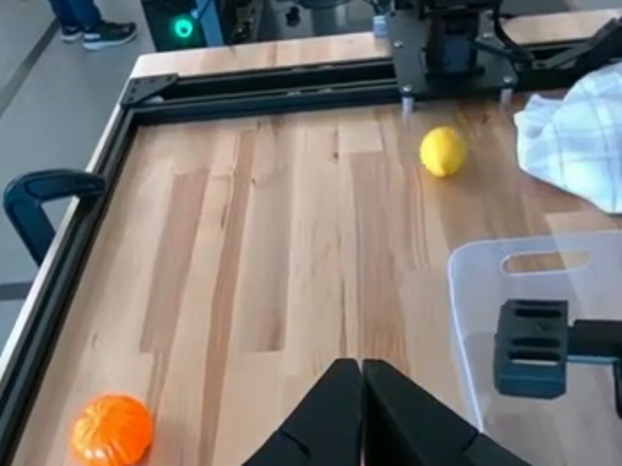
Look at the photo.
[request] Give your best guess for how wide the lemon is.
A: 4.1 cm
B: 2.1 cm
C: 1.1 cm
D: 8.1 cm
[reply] A
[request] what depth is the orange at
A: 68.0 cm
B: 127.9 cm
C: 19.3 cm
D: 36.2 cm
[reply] D
